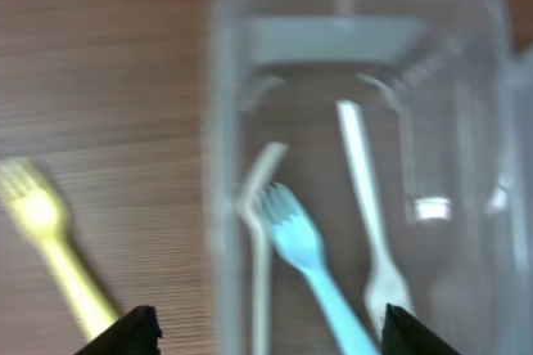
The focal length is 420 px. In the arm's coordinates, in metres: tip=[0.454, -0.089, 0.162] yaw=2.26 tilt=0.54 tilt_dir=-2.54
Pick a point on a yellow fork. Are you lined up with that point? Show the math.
Yellow fork: pixel (36, 209)
Where the gripper would land: (258, 254)
Gap right in the picture ≈ -0.141 m
Gap up in the picture ≈ 0.027 m
Picture right, in the arm's axes = (cos(yaw), sin(yaw)) = (cos(2.26), sin(2.26)) = (-0.636, 0.772)
Picture up, in the arm's axes = (-sin(yaw), cos(yaw)) = (-0.772, -0.636)
Move = gap right × picture right + gap up × picture up = -0.141 × (-0.636, 0.772) + 0.027 × (-0.772, -0.636) = (0.069, -0.126) m
Goal = tip + move = (0.454, -0.089) + (0.069, -0.126) = (0.523, -0.215) m
Distance to move = √(0.069² + (-0.126)²) = 0.144 m
Lined up (within 0.02 m)? 0.144 ≥ 0.02, so no
